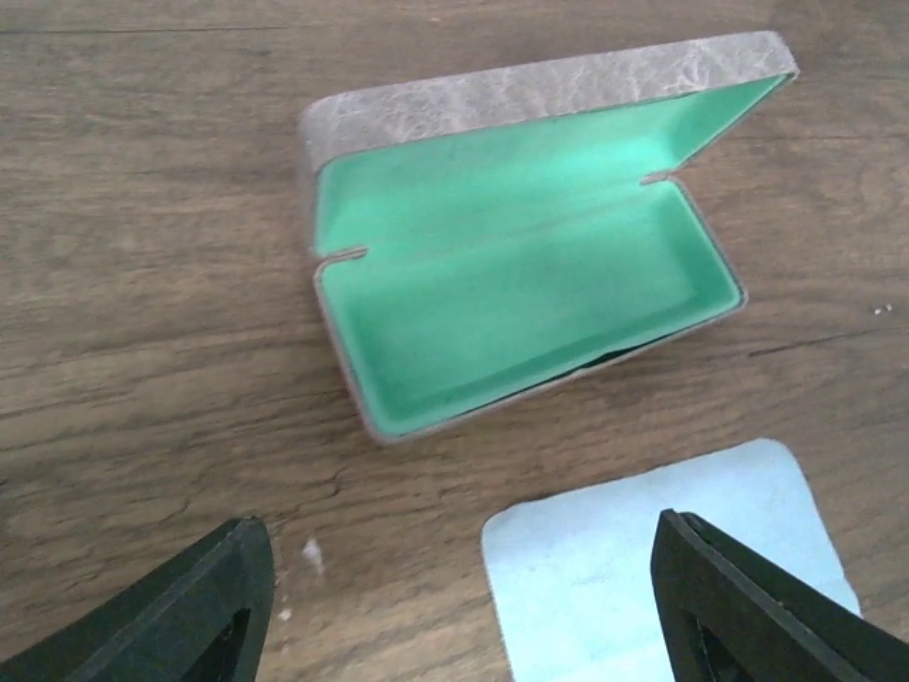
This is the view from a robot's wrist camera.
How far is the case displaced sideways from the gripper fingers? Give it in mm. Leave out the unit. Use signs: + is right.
19

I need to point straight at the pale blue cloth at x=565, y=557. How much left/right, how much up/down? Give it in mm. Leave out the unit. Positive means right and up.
35, -73

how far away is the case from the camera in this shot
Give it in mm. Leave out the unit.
227

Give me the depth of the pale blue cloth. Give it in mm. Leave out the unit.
188

